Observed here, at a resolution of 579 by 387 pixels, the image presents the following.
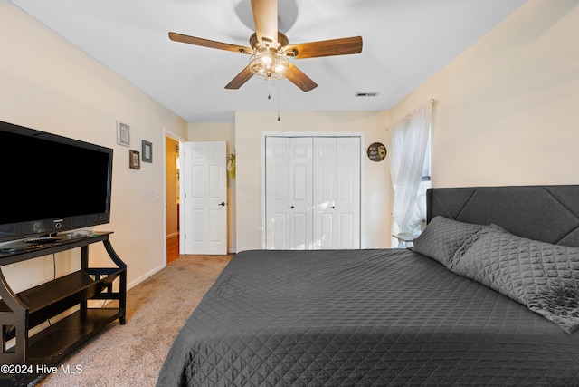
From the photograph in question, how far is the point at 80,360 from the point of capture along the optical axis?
1.68 metres

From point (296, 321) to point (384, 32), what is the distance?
220cm

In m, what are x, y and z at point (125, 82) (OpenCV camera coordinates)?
(-1.89, -1.27, 2.78)

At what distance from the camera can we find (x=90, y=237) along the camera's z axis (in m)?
1.90

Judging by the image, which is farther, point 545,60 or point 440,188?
point 440,188

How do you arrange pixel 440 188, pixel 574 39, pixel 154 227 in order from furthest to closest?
pixel 154 227
pixel 440 188
pixel 574 39

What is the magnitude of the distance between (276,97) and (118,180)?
2.19m

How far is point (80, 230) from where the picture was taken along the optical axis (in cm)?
226

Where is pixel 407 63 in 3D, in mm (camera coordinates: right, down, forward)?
(1193, -1307, 2447)

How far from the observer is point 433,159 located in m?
2.71

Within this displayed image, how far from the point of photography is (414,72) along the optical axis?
2617mm

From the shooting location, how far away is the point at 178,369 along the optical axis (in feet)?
3.01

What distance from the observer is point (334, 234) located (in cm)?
392

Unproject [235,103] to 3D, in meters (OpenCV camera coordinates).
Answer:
(-0.79, -1.32, 3.56)

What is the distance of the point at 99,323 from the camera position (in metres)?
1.93

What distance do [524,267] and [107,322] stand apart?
2823mm

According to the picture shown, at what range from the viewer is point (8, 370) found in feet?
4.42

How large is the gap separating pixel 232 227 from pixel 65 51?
10.4 ft

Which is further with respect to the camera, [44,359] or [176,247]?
[176,247]

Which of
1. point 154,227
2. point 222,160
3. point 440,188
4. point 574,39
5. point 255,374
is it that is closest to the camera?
point 255,374

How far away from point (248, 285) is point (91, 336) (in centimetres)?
146

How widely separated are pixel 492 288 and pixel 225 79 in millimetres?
2956

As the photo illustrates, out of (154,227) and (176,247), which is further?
(176,247)
